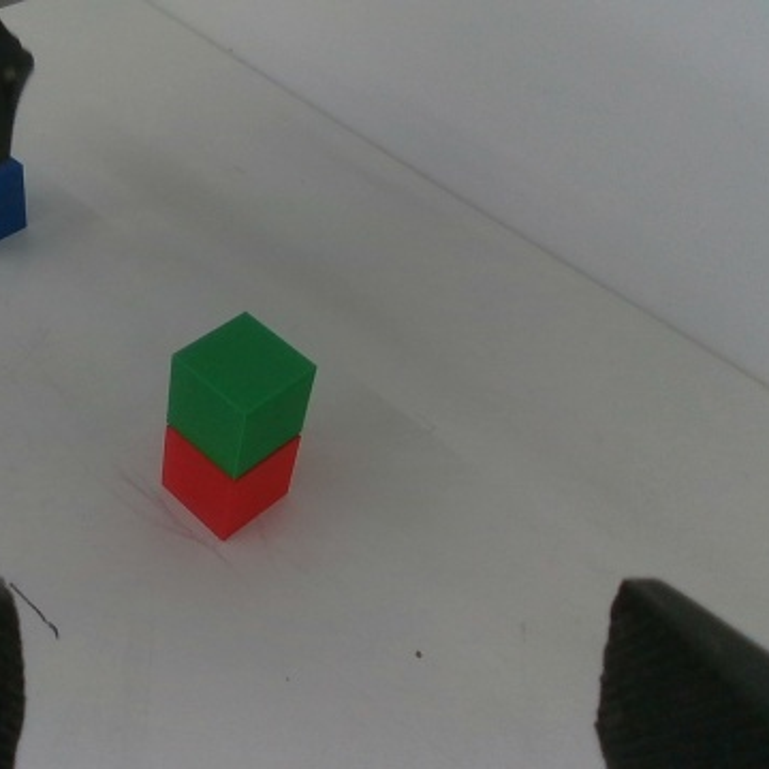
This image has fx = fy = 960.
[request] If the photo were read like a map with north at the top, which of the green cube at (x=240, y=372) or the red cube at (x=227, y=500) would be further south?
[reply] the red cube
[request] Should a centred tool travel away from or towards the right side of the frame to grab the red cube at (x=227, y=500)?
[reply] away from
